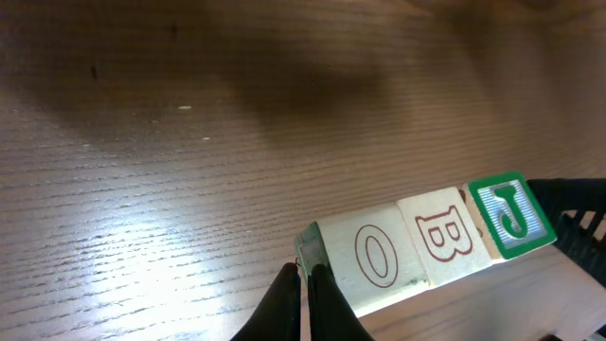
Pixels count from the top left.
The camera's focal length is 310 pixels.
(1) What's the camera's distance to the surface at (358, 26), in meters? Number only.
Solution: 0.181
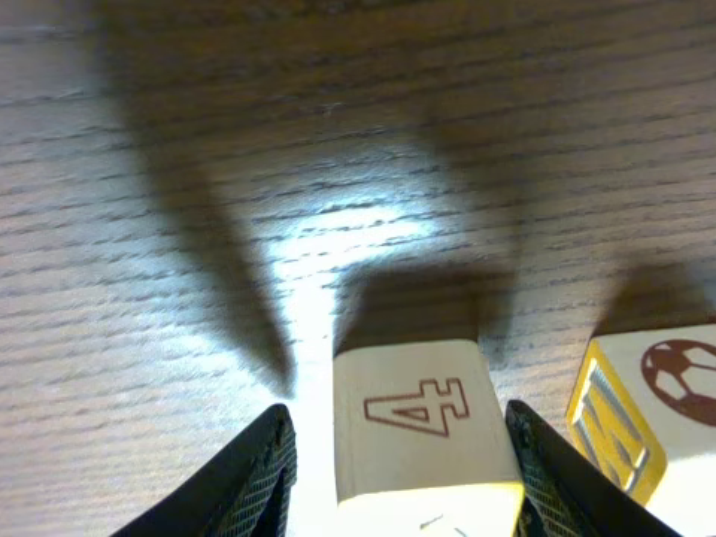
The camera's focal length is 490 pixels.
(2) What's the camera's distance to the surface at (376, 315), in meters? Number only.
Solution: 0.094
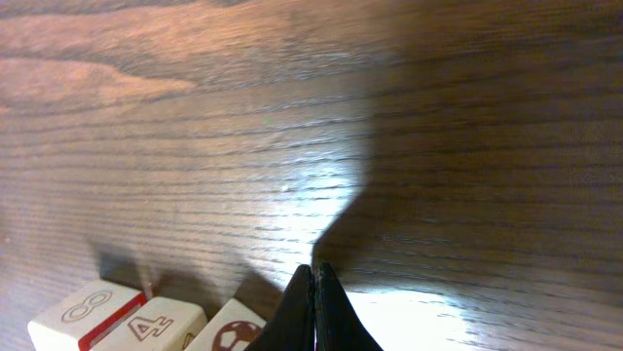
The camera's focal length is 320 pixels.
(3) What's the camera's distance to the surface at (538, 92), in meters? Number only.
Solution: 0.066
